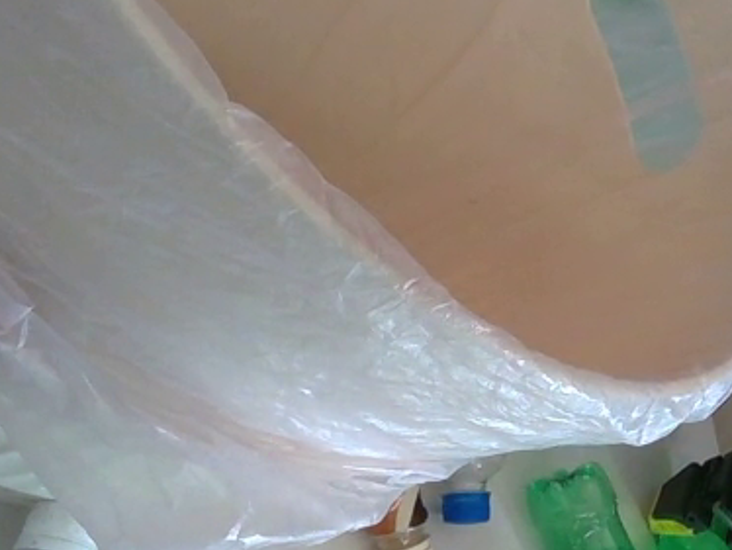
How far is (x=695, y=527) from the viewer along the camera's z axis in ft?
1.829

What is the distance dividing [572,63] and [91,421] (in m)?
0.239

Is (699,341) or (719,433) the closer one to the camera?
(699,341)

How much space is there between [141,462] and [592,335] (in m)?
0.149

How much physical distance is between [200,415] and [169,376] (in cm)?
1.4

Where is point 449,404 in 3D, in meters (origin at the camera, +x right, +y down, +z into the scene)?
(0.015, 0.024, 0.139)

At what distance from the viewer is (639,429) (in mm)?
148

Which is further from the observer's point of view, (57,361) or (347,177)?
(347,177)

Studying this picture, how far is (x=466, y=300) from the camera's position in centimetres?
32.9

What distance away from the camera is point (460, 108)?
35.5 centimetres

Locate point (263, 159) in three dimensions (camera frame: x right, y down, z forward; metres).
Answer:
(-0.013, -0.015, 0.105)

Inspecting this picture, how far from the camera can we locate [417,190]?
0.378 meters

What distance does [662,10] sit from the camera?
28.8cm

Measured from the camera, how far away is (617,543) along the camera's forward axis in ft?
1.647

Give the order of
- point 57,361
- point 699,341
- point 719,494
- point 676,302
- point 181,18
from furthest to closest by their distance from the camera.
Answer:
point 719,494 → point 181,18 → point 676,302 → point 699,341 → point 57,361

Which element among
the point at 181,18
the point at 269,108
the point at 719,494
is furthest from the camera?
the point at 719,494

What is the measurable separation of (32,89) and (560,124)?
0.247 m

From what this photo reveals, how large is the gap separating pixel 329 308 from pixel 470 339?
22mm

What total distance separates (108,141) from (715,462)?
590 millimetres

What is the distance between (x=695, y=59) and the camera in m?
0.278

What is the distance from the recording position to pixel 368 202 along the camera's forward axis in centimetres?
39.8

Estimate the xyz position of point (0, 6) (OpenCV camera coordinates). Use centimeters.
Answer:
(-4.6, -3.4, 10.7)

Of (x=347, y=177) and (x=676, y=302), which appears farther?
(x=347, y=177)
